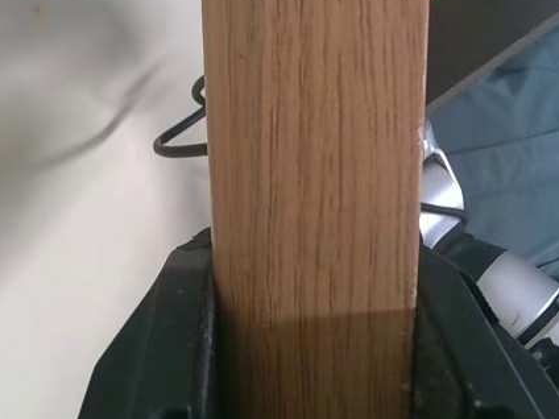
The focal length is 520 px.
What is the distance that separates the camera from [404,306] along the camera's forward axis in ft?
0.232

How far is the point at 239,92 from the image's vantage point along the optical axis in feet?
0.220

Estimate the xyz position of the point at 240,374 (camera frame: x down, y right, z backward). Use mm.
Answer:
(23, -6, -73)

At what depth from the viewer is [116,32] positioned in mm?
294

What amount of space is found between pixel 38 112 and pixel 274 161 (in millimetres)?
184

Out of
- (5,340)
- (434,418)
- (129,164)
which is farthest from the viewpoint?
(129,164)

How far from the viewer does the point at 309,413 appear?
7.2 centimetres

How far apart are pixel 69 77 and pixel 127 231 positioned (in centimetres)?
8.2

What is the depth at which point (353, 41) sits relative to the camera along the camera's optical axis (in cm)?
6.6

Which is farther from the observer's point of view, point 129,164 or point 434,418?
point 129,164

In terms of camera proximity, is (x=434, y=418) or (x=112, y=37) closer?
(x=434, y=418)

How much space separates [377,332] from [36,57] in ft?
0.687

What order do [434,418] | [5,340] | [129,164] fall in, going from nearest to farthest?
1. [434,418]
2. [5,340]
3. [129,164]

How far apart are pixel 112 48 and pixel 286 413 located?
0.263 metres

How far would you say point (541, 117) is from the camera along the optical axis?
786mm

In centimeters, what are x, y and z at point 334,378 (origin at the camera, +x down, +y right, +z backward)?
(2.3, 0.7, -7.2)

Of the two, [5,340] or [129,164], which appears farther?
[129,164]

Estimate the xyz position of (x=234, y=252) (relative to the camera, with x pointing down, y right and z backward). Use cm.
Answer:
(0.6, -0.6, -7.0)

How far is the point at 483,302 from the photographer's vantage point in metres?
0.076

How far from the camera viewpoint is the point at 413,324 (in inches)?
2.82

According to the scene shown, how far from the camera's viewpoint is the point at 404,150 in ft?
0.222
